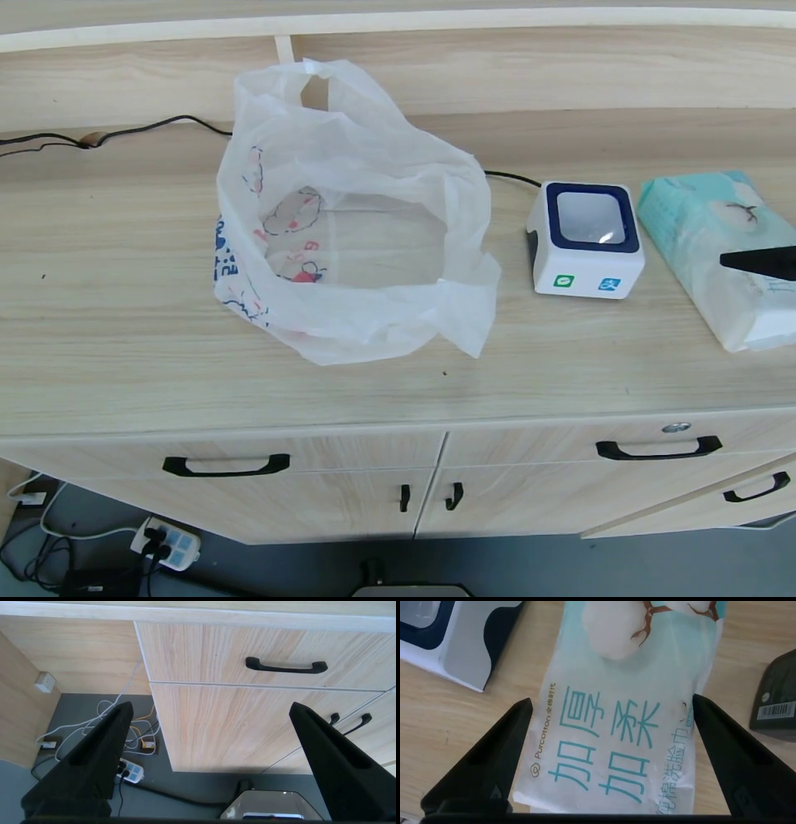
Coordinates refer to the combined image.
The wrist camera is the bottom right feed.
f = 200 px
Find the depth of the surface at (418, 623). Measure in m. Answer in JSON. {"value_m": 0.146}
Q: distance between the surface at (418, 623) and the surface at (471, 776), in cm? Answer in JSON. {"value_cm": 14.3}
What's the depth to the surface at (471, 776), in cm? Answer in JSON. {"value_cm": 7.0}
